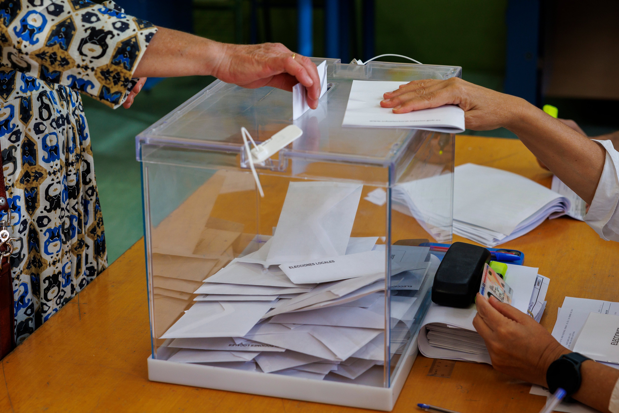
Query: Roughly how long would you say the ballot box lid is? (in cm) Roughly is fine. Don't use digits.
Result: thirty-seven centimetres
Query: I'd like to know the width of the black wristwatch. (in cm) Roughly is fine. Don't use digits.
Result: four centimetres
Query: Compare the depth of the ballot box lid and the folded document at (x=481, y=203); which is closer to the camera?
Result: the ballot box lid
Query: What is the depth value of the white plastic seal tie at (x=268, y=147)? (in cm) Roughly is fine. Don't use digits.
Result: ninety-five centimetres
